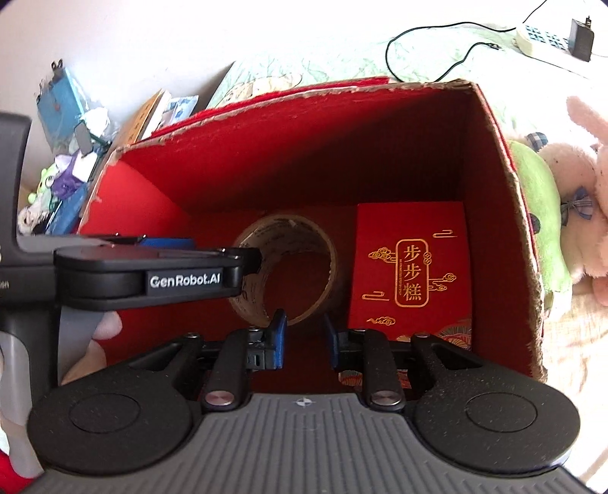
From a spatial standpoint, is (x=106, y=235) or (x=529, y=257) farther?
(x=106, y=235)

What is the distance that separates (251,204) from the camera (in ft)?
0.928

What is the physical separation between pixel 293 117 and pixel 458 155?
11.7 centimetres

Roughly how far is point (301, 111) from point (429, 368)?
0.520 ft

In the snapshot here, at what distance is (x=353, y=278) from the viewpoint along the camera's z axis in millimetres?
185

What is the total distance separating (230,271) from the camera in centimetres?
12.4

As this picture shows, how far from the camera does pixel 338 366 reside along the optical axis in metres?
0.094

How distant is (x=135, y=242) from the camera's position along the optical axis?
17.9 centimetres

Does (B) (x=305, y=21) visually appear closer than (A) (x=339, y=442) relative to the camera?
No

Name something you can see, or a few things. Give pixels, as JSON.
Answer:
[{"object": "tape roll", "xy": [304, 239]}]

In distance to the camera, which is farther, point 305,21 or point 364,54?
point 305,21

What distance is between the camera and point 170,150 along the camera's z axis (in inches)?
8.28

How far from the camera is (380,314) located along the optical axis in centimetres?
17.1

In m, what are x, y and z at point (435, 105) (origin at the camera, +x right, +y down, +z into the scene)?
(0.077, -0.084, 0.139)

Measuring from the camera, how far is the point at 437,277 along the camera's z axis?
0.168 m

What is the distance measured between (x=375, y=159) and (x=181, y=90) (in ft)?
2.032

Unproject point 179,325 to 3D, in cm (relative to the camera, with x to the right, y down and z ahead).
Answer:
(-13.2, 8.2, 27.0)

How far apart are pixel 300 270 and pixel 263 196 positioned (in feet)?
0.260
